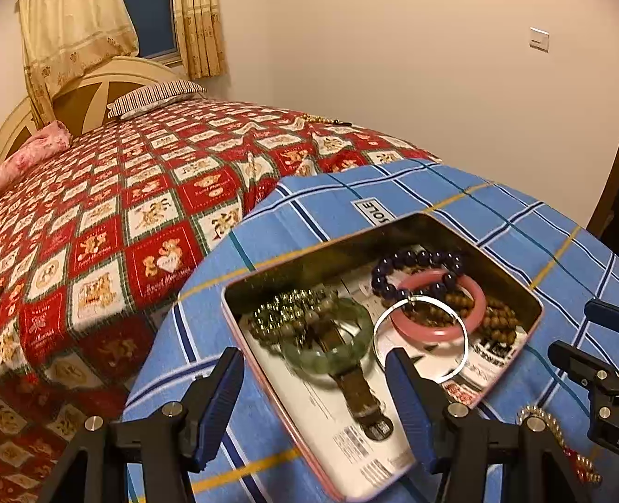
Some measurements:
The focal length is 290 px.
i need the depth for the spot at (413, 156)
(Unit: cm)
Roughly 52.8 cm.

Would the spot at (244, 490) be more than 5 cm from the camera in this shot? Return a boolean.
true

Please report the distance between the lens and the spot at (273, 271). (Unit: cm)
19.2 cm or so.

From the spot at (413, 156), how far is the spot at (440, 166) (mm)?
Looks like 137 mm.

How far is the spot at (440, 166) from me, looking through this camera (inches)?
Roughly 15.9 in.

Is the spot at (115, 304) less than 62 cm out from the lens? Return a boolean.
true

